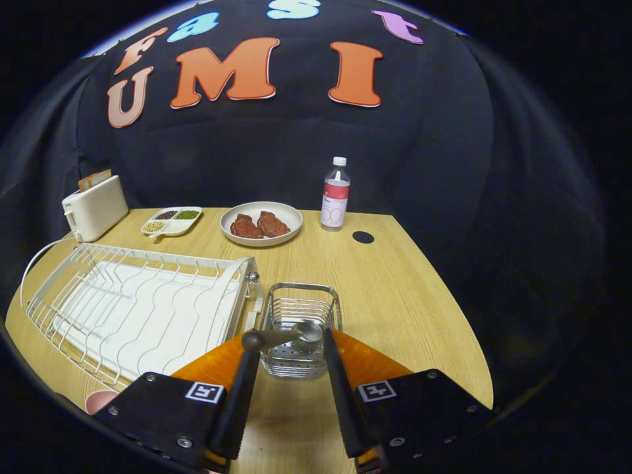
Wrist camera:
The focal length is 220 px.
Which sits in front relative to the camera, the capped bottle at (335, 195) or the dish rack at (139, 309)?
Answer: the dish rack
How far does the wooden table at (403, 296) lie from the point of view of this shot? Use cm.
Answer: about 33.3 cm
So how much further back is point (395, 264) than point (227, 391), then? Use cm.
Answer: about 35.6 cm
